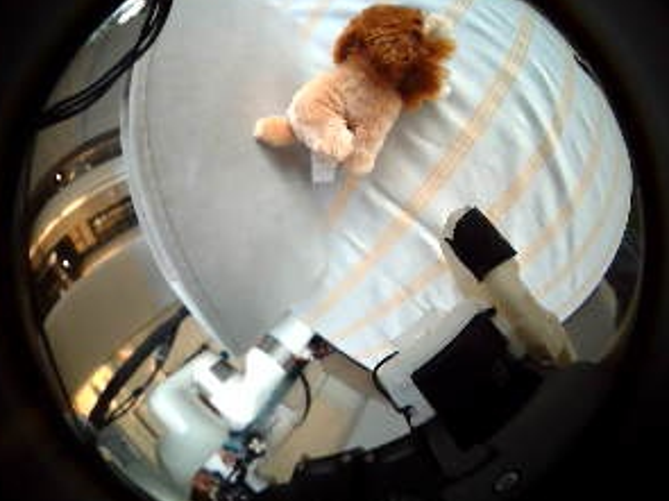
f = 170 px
Tell me how much more distant the surface at <216, 289> is than the surface at <198, 184>. I need it in millimetres. 23 mm
Depth of the plush lion at pixel <363, 87> from the viewer? I need it in millimetres. 70 mm
I wonder if the surface at <370, 180> is further away from the camera than the white container at pixel <218, 189>. Answer yes or no. yes
Do you think the surface at <314, 191> or the surface at <193, 119> is closer to the camera? the surface at <193, 119>
